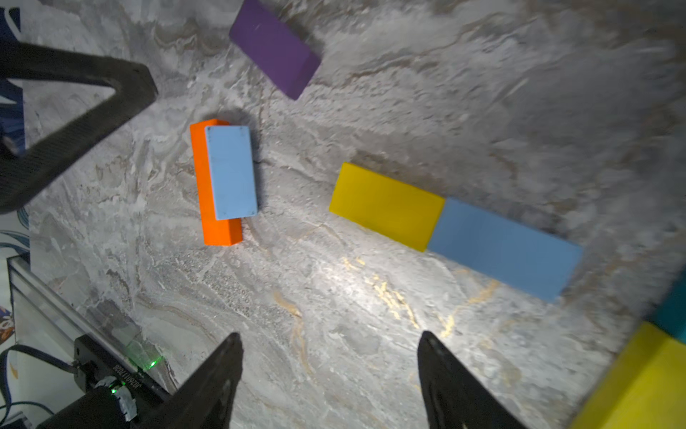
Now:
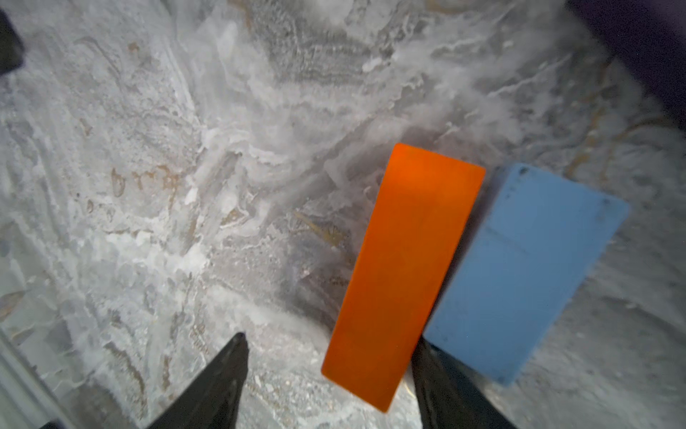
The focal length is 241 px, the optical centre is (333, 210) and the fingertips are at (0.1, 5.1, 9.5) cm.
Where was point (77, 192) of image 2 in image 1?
[81, 184]
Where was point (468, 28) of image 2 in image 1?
[217, 61]
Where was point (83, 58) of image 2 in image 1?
[73, 106]
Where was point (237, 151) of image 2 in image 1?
[148, 139]
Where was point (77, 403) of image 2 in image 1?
[97, 317]
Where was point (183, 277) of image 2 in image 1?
[136, 215]
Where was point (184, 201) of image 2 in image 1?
[130, 172]
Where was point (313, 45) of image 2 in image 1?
[168, 79]
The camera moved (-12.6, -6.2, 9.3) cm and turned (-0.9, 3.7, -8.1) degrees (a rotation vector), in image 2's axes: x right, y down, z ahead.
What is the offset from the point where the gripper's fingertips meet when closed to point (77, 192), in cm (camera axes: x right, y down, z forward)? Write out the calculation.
Match in image 1: (81, 184)
Lens distortion: small
With the camera's turn undone = (81, 184) rotated by (0.9, -3.7, 8.1) degrees = (52, 139)
Parallax in y = 139 - 192 = -53 px
Pixels from centre = 139 - 210 = -71 px
Depth = (focal length · move down - pixels from centre · move ahead) / parallax = (241 · (-6.2) - (-71) · 9.3) / (-53) = (-1494.2 - (-660.3)) / (-53) = -833.9 / (-53) = 15.7 cm
Right of the camera = (x - centre x) · depth / focal length = (77 - 333) · 15.7 / 241 = -16.7 cm
Down from the camera = (y - centre y) · depth / focal length = (192 - 210) · 15.7 / 241 = -1.2 cm
From the fingertips = (right, down, depth) - fingertips = (-16.7, -1.2, 15.7) - (0.1, 5.1, 9.5) = (-16.8, -6.3, 6.2) cm
If I closed now, would that point be between the fingertips? no
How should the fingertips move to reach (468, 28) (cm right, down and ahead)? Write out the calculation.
Match in image 1: (217, 61)
Lens distortion: small
With the camera's turn undone = (217, 61) rotated by (0.9, -3.7, 8.1) degrees = (220, 34)
Parallax in x = 220 - 468 = -248 px
Pixels from centre = 220 - 333 = -113 px
Depth = (focal length · move right - pixels from centre · move ahead) / parallax = (241 · (-12.6) - (-113) · 9.3) / (-248) = (-3036.6 - (-1050.9)) / (-248) = -1985.7 / (-248) = 8.0 cm
Right of the camera ≈ 4.5 cm
Down from the camera ≈ -5.7 cm
From the fingertips = (right, down, depth) - fingertips = (4.5, -5.7, 8.0) - (0.1, 5.1, 9.5) = (4.4, -10.8, -1.5) cm
If I closed now, would that point be between the fingertips? no
